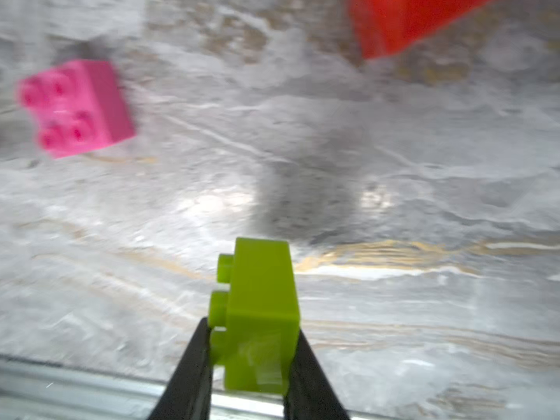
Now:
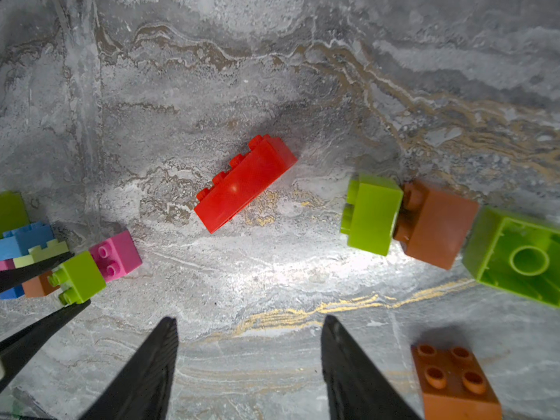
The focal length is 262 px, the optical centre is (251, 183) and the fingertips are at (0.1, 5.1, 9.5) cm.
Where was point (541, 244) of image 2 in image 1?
out of view
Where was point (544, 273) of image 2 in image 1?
out of view
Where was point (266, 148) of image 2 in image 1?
out of view
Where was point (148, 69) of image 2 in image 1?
out of view
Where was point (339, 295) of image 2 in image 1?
[526, 230]
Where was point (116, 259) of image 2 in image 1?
[90, 111]
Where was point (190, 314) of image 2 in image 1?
[219, 233]
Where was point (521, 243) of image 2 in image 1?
out of view
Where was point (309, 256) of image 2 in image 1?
[504, 157]
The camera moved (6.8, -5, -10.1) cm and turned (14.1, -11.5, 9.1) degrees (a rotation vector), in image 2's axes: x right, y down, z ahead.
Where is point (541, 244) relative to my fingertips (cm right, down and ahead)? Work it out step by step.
Same point in image 1: out of view, so can't triangulate
Depth ≈ 11.8 cm
Right of the camera ≈ 13.1 cm
Down from the camera ≈ 2.6 cm
Offset = (right, down, depth) − fingertips = (13.1, 2.6, 11.8) − (0.1, 5.1, 9.5) = (13.0, -2.5, 2.3) cm
If I closed now, would that point be between the fingertips? no
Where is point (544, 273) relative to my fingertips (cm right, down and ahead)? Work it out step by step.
Same point in image 1: out of view, so can't triangulate
Depth ≈ 12.2 cm
Right of the camera ≈ 13.7 cm
Down from the camera ≈ 3.9 cm
Offset = (right, down, depth) − fingertips = (13.7, 3.9, 12.2) − (0.1, 5.1, 9.5) = (13.6, -1.2, 2.7) cm
If I closed now, would that point be between the fingertips? no
